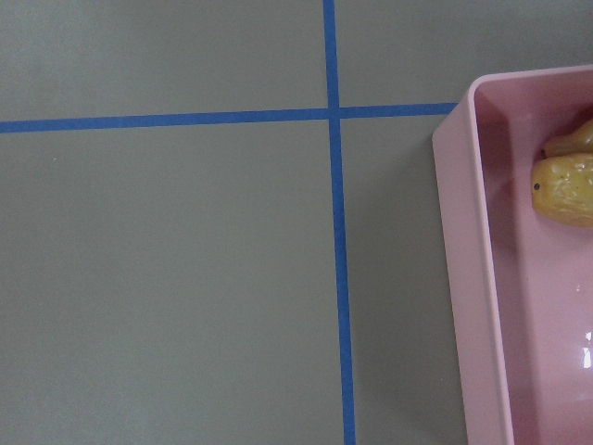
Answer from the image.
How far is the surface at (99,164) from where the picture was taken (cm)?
37.7 centimeters
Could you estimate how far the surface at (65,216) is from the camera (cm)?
37.6 centimeters
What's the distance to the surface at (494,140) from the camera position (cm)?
38.0 centimeters
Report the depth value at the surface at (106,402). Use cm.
37.4 centimeters
